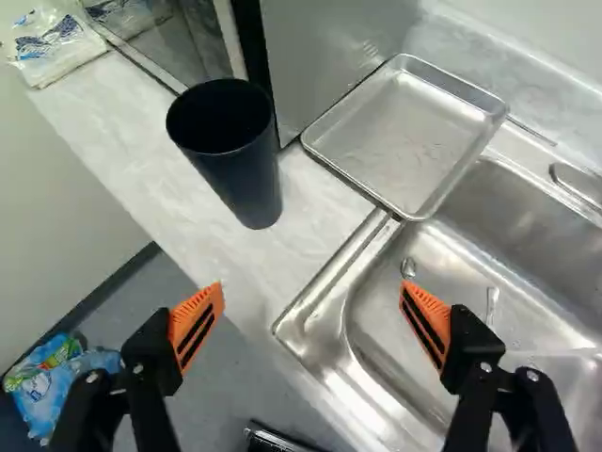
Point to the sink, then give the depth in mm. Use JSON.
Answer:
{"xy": [324, 297], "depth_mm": 292}

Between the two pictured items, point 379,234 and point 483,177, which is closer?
point 379,234

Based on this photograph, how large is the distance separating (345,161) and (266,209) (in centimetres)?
16.7

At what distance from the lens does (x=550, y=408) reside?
0.083 meters

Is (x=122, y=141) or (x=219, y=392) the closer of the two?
(x=122, y=141)

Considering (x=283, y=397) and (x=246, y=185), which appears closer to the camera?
(x=246, y=185)

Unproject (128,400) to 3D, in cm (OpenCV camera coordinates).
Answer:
(-7.4, 6.8, 9.0)

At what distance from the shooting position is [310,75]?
28.6 cm

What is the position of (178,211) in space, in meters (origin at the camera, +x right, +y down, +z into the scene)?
(-0.198, -0.037, 0.339)

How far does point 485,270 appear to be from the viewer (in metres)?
0.495

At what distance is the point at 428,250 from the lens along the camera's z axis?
516 mm

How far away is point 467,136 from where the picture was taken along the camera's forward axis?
1.259 feet

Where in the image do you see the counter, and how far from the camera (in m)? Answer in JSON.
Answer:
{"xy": [142, 160], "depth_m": 0.369}

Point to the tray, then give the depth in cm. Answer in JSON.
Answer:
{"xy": [400, 137], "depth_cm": 38.6}

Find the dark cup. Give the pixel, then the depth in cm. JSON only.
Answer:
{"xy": [243, 180], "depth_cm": 20.6}

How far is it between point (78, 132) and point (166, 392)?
0.507m

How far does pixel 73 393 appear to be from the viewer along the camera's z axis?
0.091 metres

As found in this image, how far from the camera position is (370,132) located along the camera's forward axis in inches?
15.29

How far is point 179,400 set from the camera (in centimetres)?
87.8

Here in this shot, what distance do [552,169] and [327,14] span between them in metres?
0.426

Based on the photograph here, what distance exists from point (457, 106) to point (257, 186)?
0.422 metres
